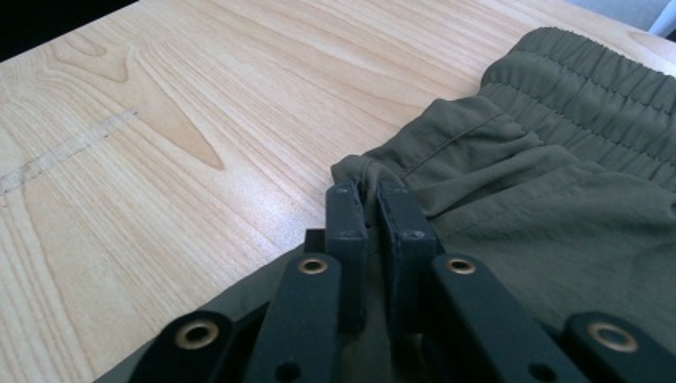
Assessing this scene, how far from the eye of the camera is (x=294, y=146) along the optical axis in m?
0.136

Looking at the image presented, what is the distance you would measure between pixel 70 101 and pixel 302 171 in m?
0.111

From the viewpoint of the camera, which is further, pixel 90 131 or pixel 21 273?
pixel 90 131

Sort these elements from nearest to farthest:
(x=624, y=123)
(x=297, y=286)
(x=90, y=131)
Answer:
(x=297, y=286), (x=624, y=123), (x=90, y=131)

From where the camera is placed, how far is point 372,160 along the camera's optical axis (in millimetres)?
116

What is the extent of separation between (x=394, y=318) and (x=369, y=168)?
49mm

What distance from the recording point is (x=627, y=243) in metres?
0.094

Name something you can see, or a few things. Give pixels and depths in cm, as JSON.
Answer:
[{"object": "waistband", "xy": [589, 72], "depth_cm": 13.8}]

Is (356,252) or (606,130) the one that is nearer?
(356,252)

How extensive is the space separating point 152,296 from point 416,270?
0.266 feet

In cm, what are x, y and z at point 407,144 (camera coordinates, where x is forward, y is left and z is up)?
(12.1, -2.4, 1.6)

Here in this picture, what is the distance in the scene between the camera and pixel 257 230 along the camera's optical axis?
0.382 ft

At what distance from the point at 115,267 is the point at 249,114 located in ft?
0.246

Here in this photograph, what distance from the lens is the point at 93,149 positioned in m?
0.136

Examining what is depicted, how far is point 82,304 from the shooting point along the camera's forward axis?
0.104 m

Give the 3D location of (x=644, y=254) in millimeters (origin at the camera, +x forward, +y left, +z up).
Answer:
(93, -83, -17)

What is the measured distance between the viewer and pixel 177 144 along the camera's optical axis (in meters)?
0.137

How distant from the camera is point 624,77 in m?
0.133
